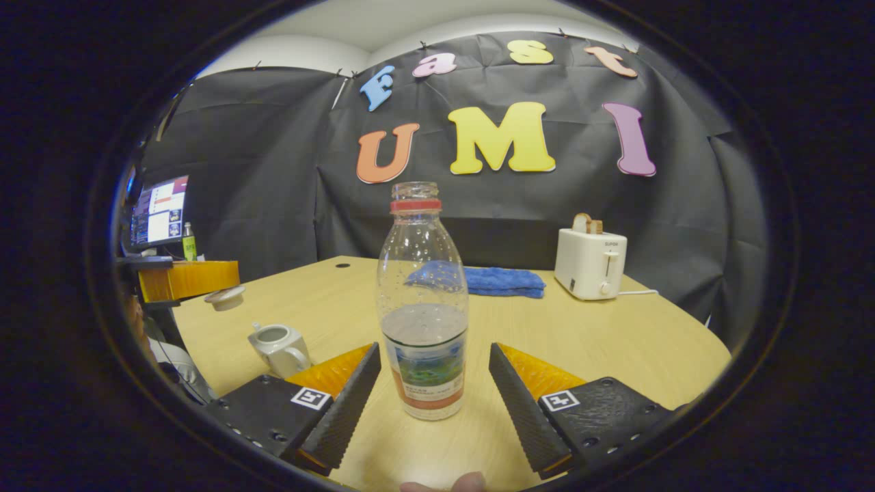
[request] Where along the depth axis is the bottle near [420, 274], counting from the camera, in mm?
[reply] Around 120 millimeters
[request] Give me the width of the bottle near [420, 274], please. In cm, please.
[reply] Around 5.5 centimeters
